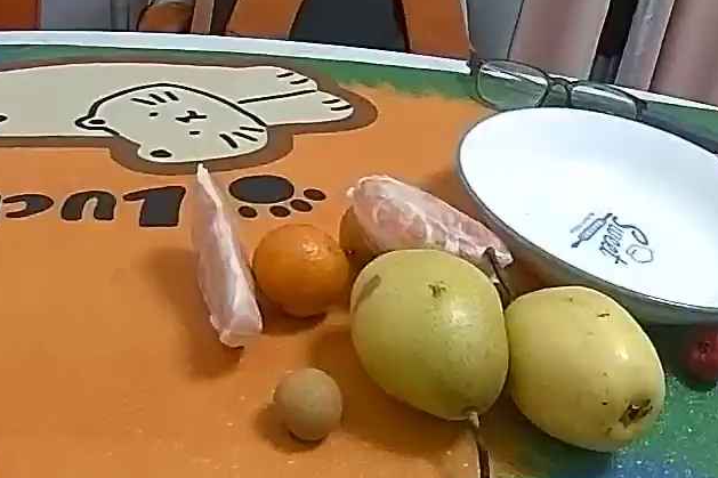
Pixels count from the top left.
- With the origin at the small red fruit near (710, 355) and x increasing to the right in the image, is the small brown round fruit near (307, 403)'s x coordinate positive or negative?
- negative
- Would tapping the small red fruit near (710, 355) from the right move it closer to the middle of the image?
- yes
